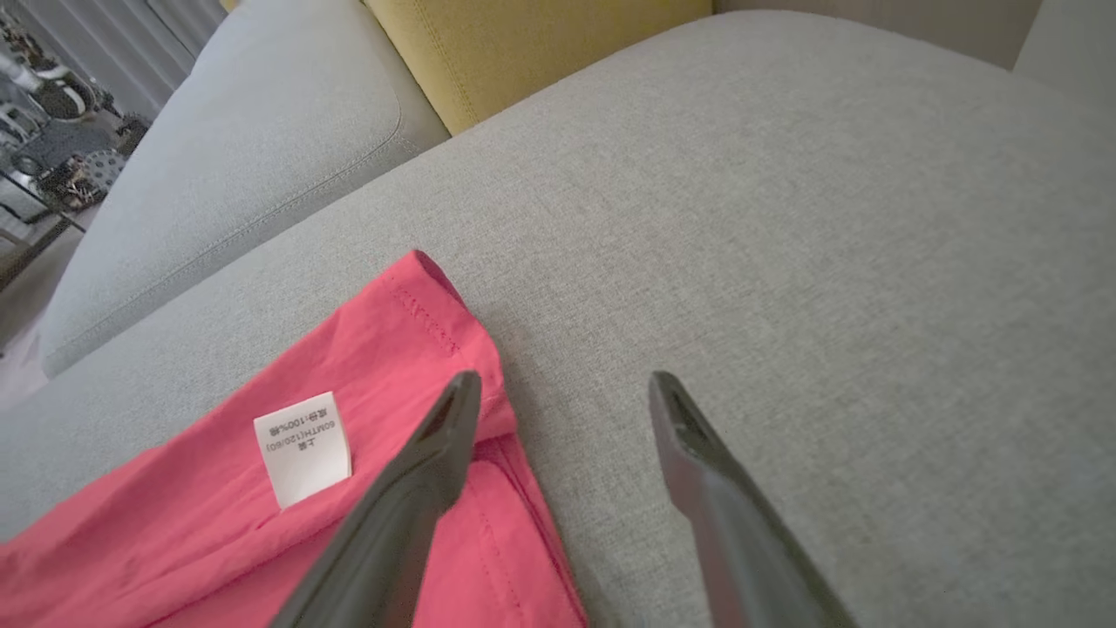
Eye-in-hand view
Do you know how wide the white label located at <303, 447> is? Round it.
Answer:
I'd put it at 3 centimetres.
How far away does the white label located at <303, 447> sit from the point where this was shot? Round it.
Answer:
The camera is 15 centimetres from the white label located at <303, 447>.
